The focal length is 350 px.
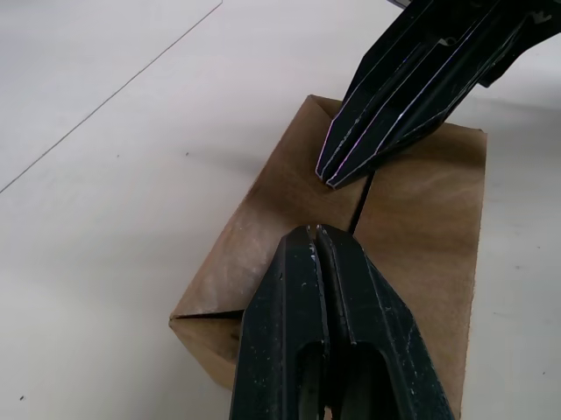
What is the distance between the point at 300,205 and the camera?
0.353 ft

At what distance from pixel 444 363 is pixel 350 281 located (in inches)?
1.48

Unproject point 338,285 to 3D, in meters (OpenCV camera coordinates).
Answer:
(0.011, 0.015, 0.066)

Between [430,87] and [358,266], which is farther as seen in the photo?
[430,87]

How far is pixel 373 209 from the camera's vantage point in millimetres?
108

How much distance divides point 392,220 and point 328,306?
49mm

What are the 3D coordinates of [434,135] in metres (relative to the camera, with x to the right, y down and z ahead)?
(0.054, -0.026, 0.120)

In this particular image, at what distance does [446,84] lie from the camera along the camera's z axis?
0.099 metres

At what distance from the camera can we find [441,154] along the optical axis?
115 millimetres

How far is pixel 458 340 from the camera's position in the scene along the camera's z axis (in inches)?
3.32

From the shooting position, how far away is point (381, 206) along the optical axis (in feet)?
0.354

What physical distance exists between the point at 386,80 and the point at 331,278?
0.071 m

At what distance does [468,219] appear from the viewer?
4.10 inches

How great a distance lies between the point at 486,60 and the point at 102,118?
0.208 meters

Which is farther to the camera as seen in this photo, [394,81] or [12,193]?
[12,193]

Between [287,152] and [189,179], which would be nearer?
[287,152]

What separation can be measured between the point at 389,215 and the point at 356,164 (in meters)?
0.019

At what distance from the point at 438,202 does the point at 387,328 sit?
0.062m

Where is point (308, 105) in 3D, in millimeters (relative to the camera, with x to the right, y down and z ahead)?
(10, -38, 124)

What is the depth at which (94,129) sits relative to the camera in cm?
21.0

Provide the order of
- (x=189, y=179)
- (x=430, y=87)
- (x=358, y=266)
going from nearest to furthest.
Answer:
(x=358, y=266) < (x=430, y=87) < (x=189, y=179)

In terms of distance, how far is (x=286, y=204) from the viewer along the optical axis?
0.108 meters

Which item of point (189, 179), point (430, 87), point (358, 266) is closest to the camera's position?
point (358, 266)
